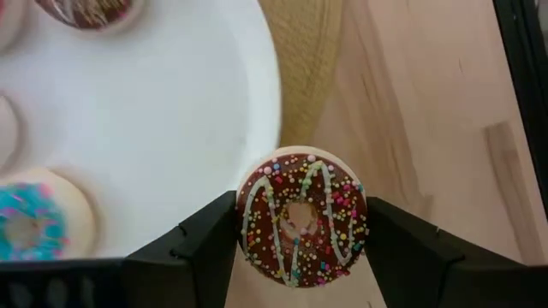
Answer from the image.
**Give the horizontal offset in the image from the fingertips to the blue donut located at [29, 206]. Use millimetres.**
118 millimetres to the left, roughly.

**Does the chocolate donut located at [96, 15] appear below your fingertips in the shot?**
No.

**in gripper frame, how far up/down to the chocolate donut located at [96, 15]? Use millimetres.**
For the arm to point straight at the chocolate donut located at [96, 15], its up/down shift in the tool frame is 72 millimetres up.

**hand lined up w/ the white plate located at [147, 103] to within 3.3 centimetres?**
no

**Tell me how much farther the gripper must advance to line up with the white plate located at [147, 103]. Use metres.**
Roughly 0.030 metres.

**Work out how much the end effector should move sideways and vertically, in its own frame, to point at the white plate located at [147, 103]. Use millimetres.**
The alignment correction needed for the white plate located at [147, 103] in the gripper's frame is 69 millimetres to the left and 35 millimetres up.

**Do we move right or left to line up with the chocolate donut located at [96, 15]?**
Left, as far as I can tell.

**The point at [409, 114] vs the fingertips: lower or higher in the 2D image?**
In the 2D image, the point at [409, 114] appears higher than the fingertips.

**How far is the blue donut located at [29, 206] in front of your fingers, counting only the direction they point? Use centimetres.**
The blue donut located at [29, 206] is 0.8 centimetres ahead.

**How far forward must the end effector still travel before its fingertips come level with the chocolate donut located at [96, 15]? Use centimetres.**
Approx. 3.4 centimetres.

